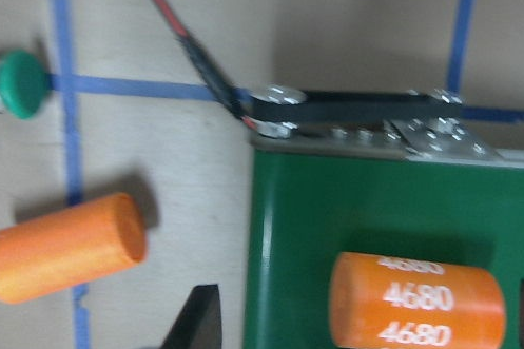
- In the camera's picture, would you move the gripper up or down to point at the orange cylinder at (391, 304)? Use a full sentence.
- To aim directly at the orange cylinder at (391, 304), the end effector must shift, in its own camera frame, down.
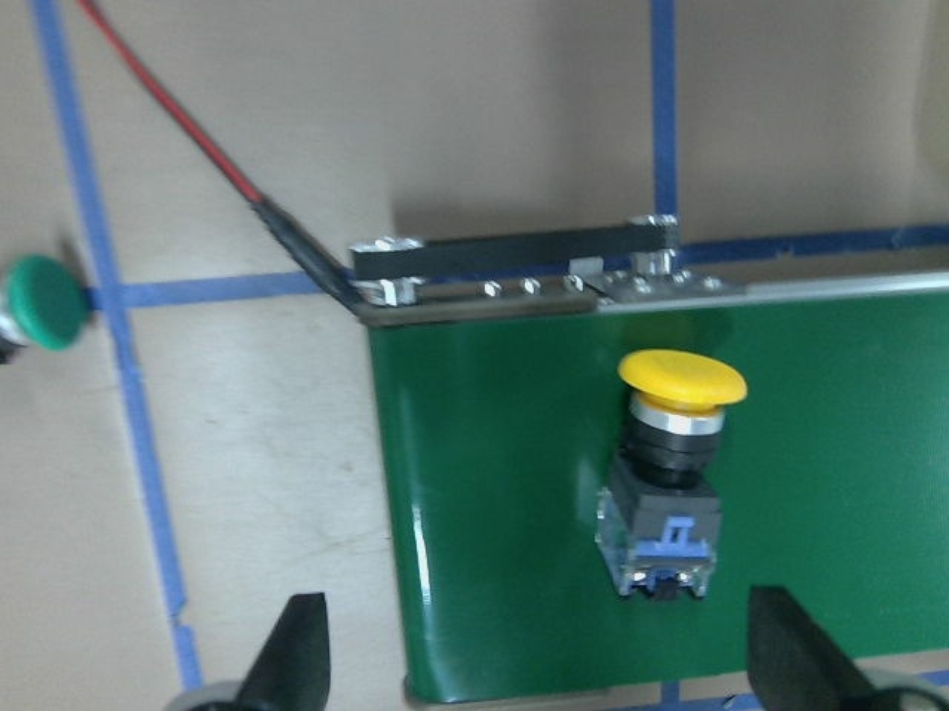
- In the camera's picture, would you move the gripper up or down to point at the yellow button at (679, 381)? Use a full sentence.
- To aim directly at the yellow button at (679, 381), the end effector must shift, in its own camera frame, up.
